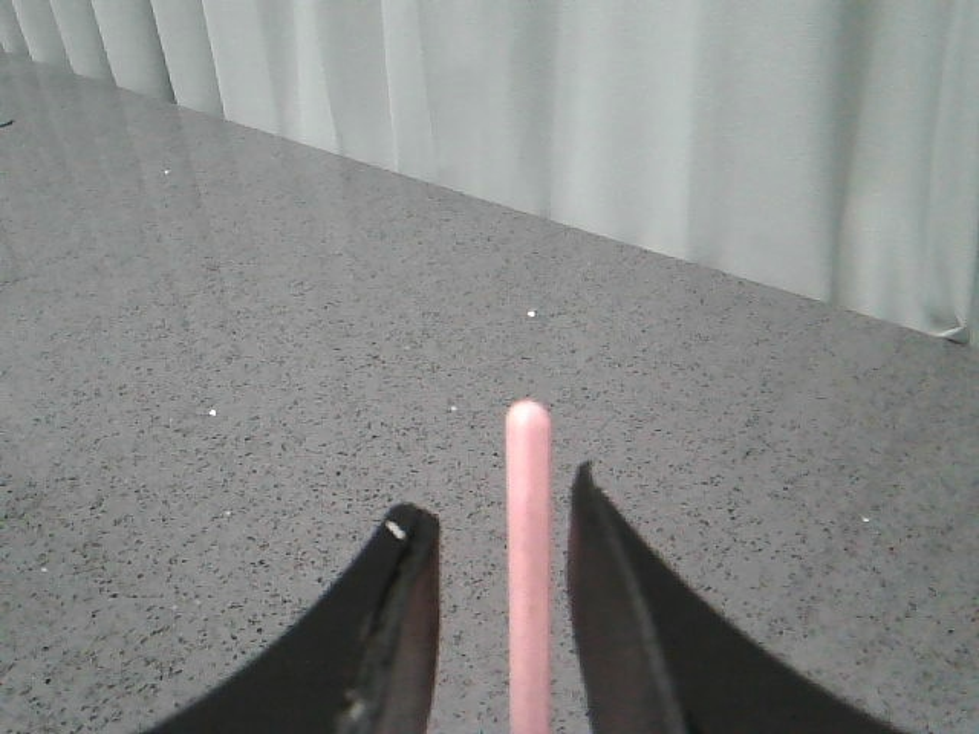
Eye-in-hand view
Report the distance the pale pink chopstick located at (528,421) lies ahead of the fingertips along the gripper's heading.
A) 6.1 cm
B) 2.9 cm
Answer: B) 2.9 cm
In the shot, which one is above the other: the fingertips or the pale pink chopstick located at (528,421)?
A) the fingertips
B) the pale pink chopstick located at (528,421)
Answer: B) the pale pink chopstick located at (528,421)
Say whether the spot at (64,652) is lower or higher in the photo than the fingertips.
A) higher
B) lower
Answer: B) lower
